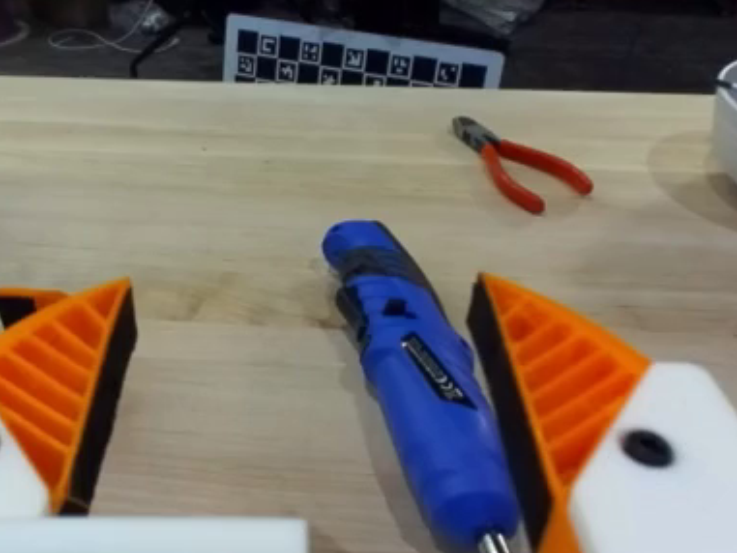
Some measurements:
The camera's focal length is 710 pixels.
The surface at (436,215) closer than 900 millimetres to the lens? Yes or no?

Yes.

Let me know the depth of the surface at (91,58).

2851 millimetres.

In this picture, how far from the camera is the surface at (701,62)?

2941 millimetres.

Give me the range from the camera to the surface at (20,159).

521 millimetres.

How far into the scene is the surface at (631,171), counting from the camera?

554 millimetres.

The surface at (471,18) or the surface at (691,113): which one is farther away from the camera?

The surface at (471,18).

